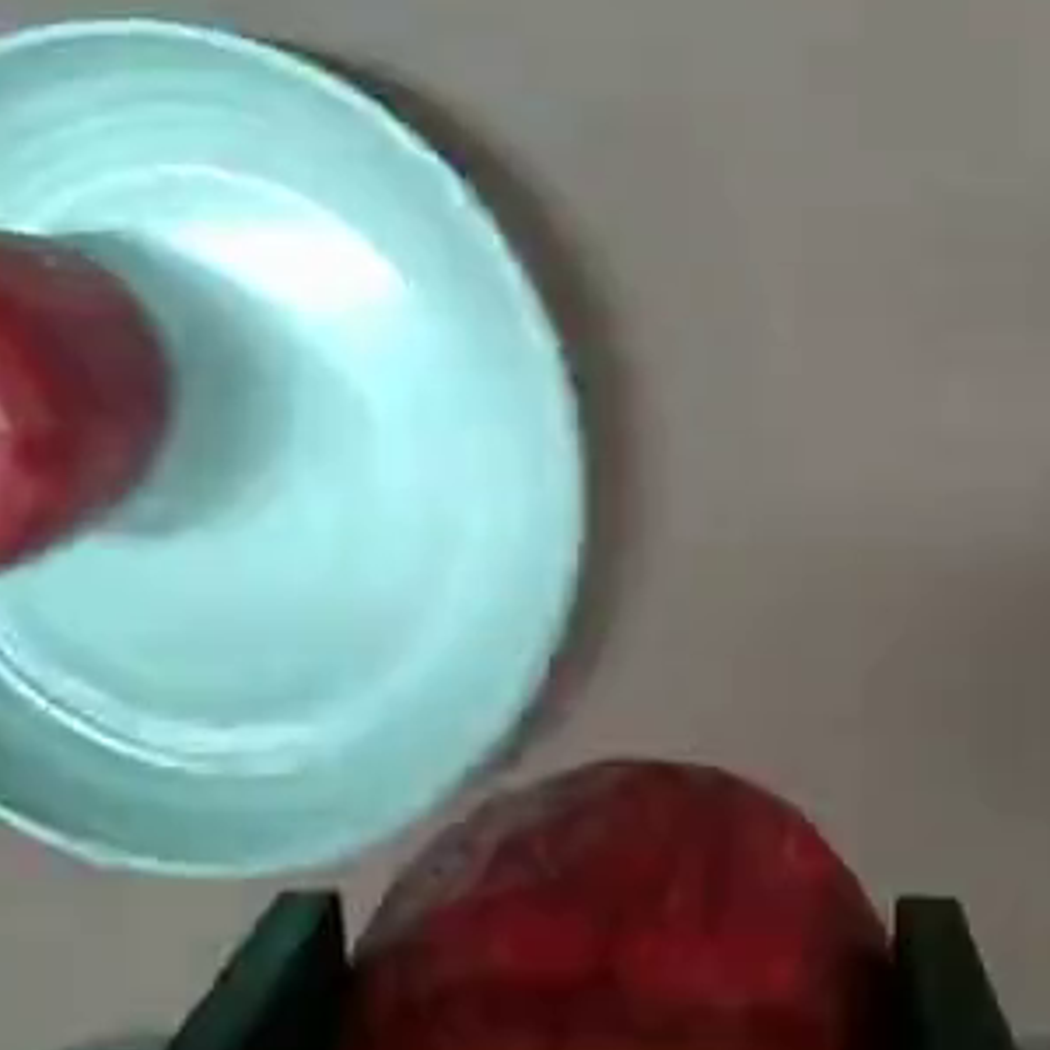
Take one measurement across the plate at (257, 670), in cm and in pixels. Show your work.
Physical span ≈ 19.7 cm
Opposite edges: (171, 26), (171, 869)
Apparent span = 869 − 26 = 843 px
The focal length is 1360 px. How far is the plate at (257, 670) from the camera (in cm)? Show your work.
Distance from the camera = focal length × physical span ÷ apparent span = 1360 × 19.7 ÷ 843 = 31.8 cm
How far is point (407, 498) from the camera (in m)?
0.32
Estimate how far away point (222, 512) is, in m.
0.32
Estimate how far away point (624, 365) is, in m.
0.31
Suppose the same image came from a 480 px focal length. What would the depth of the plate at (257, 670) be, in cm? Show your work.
Distance from the camera = focal length × physical span ÷ apparent span = 480 × 19.7 ÷ 843 = 11.2 cm
